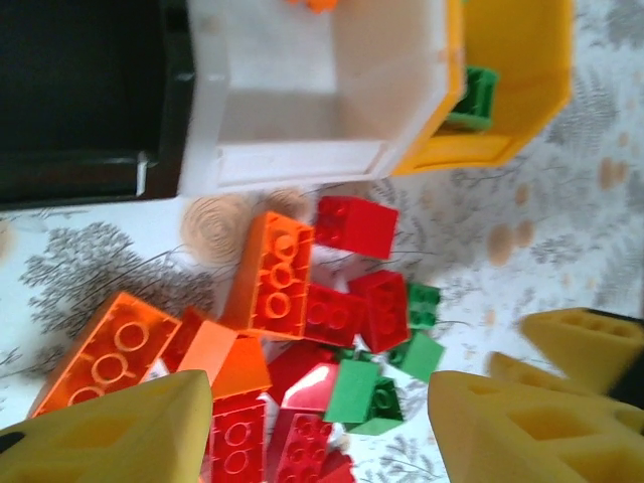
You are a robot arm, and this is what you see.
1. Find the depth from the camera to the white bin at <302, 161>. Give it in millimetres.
195 mm
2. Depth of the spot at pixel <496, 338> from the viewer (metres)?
0.371 m
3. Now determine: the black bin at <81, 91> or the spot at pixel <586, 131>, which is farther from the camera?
the spot at pixel <586, 131>
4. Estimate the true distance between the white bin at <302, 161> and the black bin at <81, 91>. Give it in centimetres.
10.4 cm
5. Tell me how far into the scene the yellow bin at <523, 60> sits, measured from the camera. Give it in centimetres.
26.5 cm
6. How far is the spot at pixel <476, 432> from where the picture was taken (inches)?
3.0 in
